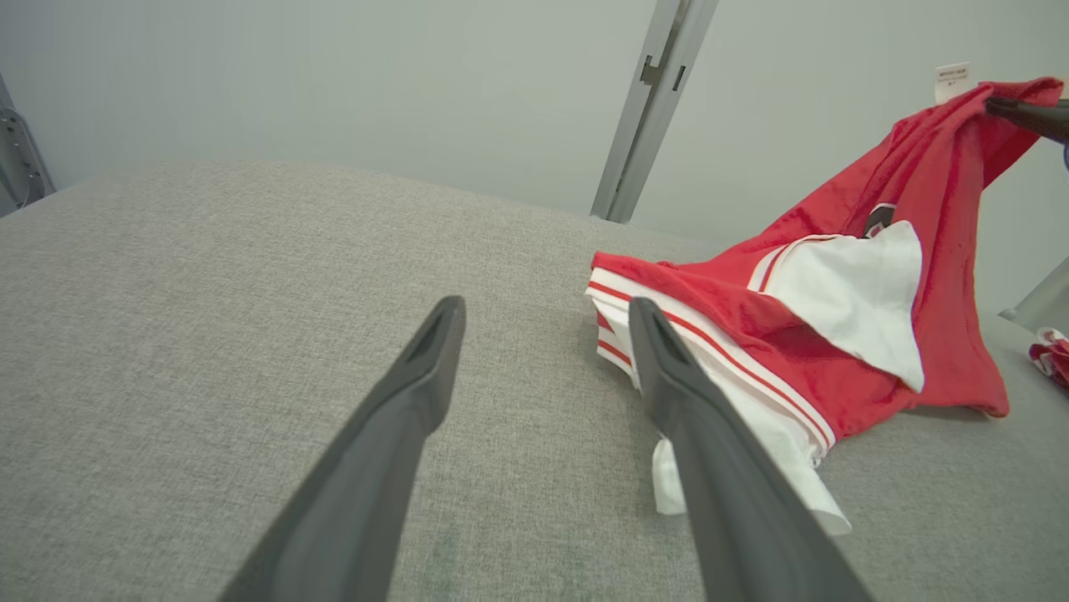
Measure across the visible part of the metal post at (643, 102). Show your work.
Real size: about 7.8 cm
Edge pixels: (627, 96), (673, 114)
Size in the image = sqrt((673 - 627)^2 + (114 - 96)^2) = 49 px
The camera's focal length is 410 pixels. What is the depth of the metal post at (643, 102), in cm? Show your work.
Depth = focal length * real size / size in the image = 410 * 7.8 / 49 = 65.3 cm
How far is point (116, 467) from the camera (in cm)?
14.8
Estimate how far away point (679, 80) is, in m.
0.604
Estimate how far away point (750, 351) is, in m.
0.227
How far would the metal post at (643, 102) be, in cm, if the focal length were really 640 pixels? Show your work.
Depth = focal length * real size / size in the image = 640 * 7.8 / 49 = 101.9 cm
